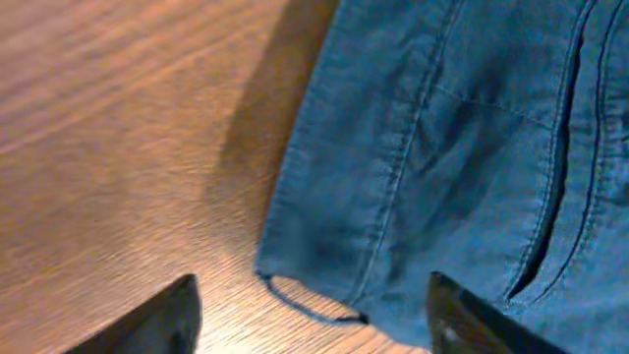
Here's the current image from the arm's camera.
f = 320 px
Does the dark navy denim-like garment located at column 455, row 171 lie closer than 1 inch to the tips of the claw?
No.
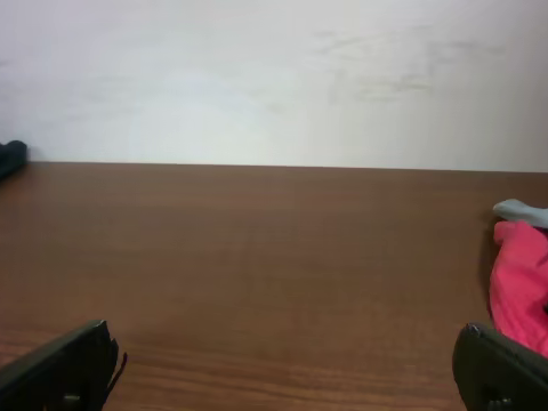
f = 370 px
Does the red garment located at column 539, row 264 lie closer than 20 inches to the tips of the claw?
Yes.
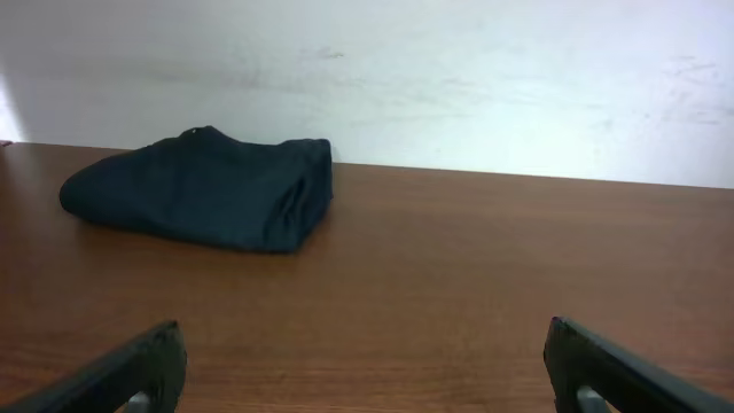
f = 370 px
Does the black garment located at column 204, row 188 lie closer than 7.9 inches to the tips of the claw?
No.
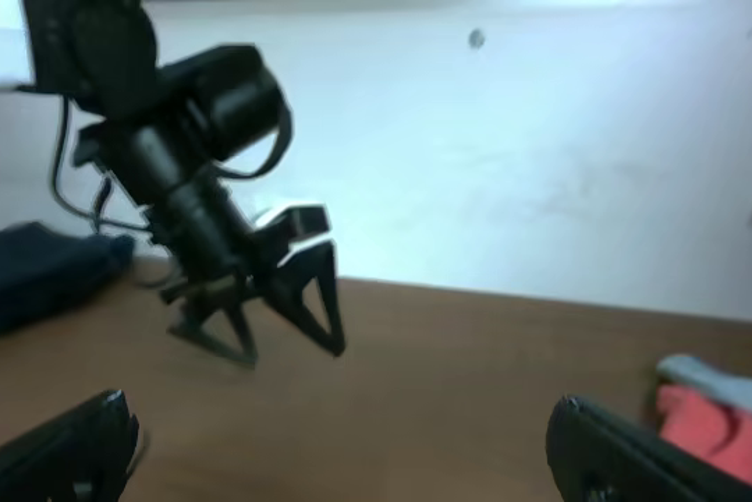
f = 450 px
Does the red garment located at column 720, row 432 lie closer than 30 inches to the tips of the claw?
Yes.
